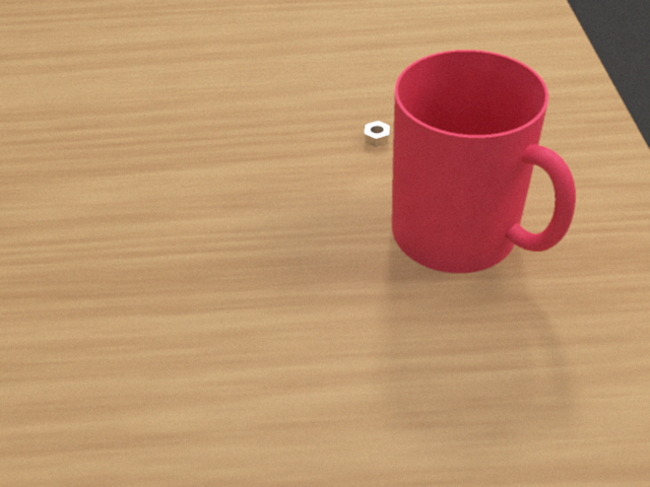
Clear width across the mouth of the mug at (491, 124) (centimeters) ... 7.4
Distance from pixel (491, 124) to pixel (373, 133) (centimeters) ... 10.4
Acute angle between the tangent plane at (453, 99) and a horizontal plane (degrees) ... 90
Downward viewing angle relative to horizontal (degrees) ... 47
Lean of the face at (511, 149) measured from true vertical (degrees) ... 0
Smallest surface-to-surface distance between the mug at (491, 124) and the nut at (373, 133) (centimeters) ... 5.2
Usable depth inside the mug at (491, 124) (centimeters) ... 9.6
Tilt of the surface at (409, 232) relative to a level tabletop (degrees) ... 89
